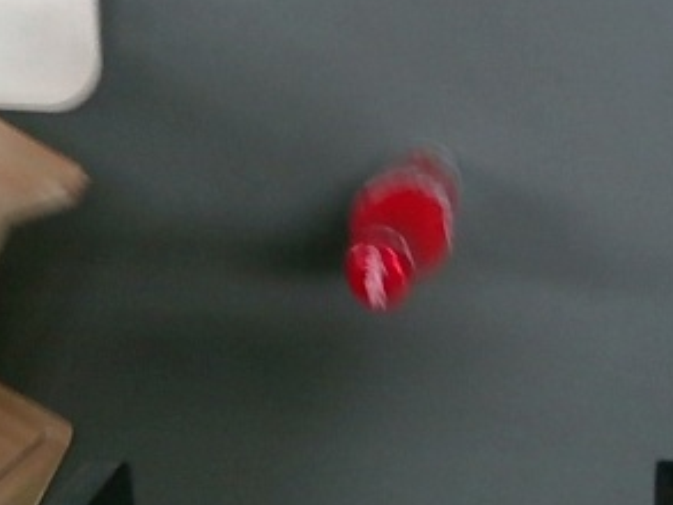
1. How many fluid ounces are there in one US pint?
There are 16 fluid ounces in one US pint.
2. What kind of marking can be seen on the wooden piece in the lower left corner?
It has a groove running parallel to its edge.
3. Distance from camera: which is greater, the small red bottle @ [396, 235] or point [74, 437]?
point [74, 437]
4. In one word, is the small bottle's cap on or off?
On
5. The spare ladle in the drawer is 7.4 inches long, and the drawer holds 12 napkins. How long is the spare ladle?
The spare ladle is 7.4 inches long.
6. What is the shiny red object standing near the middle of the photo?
A small bottle
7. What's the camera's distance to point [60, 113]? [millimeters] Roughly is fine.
approx. 601 millimeters
